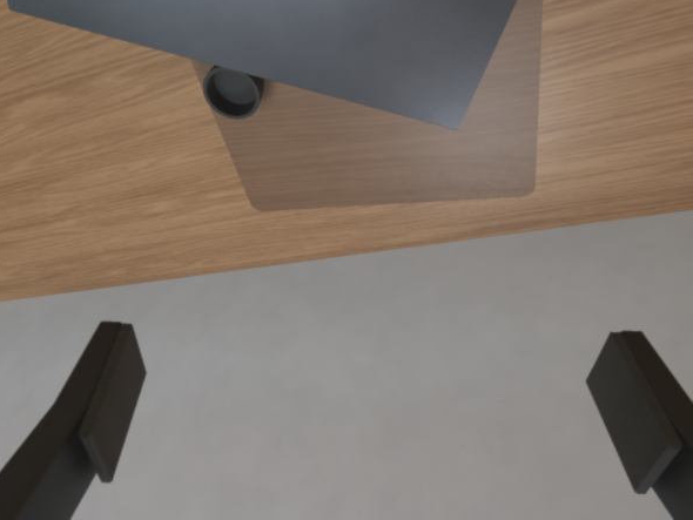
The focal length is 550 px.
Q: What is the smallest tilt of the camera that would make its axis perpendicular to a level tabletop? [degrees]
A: 48 deg.
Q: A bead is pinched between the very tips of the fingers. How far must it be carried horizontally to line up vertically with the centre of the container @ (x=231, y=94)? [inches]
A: 7.2 inches.
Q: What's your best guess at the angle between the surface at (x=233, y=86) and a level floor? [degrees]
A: 0 deg.
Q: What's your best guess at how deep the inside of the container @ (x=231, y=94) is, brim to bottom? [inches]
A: 0.6 inches.
